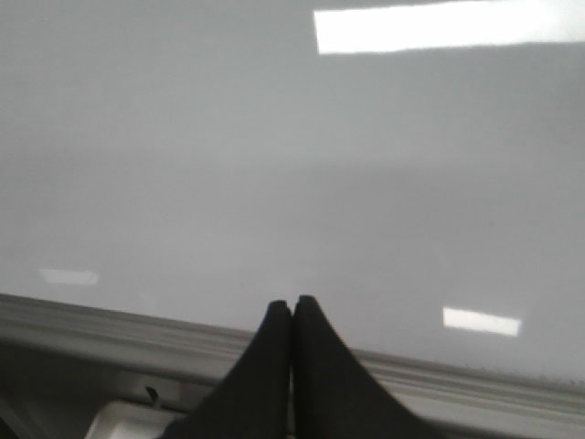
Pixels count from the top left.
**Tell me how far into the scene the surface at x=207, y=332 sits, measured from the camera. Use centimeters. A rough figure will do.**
25 cm

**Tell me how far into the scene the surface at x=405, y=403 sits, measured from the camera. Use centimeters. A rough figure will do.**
24 cm

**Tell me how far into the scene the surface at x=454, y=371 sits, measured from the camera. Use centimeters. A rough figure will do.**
24 cm

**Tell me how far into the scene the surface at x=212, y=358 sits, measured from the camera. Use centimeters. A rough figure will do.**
25 cm

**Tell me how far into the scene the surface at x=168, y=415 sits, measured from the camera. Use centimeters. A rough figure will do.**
29 cm

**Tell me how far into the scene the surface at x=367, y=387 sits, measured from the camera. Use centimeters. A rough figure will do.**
7 cm

